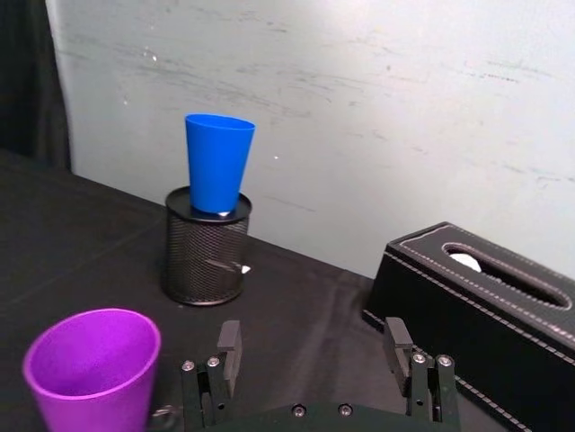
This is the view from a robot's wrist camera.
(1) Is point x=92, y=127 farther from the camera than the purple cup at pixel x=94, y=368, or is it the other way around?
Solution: Point x=92, y=127
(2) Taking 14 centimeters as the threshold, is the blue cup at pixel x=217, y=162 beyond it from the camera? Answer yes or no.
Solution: Yes
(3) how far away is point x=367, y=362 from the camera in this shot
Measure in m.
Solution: 0.329 meters
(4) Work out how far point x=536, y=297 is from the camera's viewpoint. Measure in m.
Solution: 0.325 meters
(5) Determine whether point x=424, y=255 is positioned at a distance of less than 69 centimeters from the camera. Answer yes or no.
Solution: Yes
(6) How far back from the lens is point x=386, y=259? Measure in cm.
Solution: 34.9 centimeters
